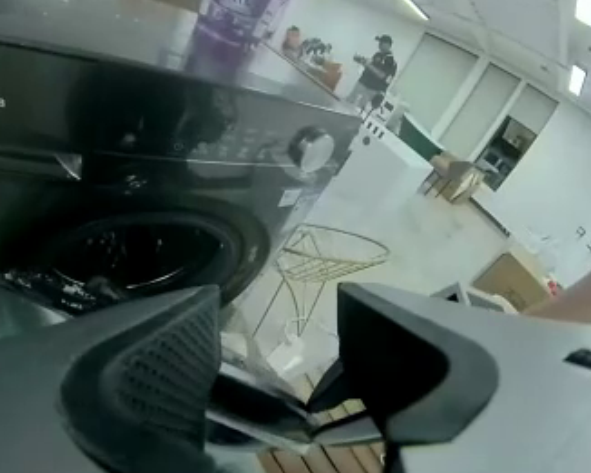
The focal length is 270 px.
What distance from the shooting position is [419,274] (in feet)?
7.74

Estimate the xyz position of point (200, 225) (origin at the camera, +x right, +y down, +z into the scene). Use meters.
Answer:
(-0.133, -0.012, 0.375)

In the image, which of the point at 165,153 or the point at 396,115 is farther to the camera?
the point at 396,115

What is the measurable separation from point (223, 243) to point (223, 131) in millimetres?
229

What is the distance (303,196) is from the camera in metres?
0.46

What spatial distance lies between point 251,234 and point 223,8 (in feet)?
1.30

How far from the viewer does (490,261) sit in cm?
209.9

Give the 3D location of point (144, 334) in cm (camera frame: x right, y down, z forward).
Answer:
(-3.7, 2.6, 6.5)

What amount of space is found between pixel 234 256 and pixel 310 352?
1.02 meters

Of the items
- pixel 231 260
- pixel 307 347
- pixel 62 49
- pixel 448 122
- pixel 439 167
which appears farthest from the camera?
pixel 448 122

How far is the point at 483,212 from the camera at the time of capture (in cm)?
441.3

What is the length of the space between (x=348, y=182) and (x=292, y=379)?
2237 millimetres

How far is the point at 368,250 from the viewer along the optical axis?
2.29 metres

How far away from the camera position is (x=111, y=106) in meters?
0.19

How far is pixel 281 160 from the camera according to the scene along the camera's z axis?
358 millimetres

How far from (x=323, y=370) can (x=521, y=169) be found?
183.88 inches

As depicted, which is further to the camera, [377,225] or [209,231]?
[377,225]

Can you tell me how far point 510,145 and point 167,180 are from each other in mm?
5500

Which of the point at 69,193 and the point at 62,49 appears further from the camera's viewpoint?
the point at 69,193

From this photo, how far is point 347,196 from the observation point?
115.51 inches

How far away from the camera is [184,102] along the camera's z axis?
222mm

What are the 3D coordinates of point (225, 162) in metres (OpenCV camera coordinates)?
(-0.083, -0.085, 0.307)

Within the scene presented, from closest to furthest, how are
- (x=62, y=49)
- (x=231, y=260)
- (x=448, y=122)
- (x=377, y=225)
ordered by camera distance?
(x=62, y=49)
(x=231, y=260)
(x=377, y=225)
(x=448, y=122)
